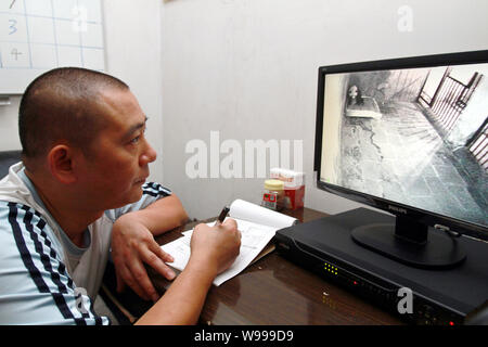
How long is the red and gold box near column 291, row 187, measured along its longest visible side (m)? Format: JSON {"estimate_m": 0.103}
From this vantage point, how far off is the open notebook near column 251, row 239 (m)? Format: JSON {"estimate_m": 0.919}
Please report the distance between the lens and the red and gold box near column 291, row 187. In m, please. Format: JSON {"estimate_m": 1.112}
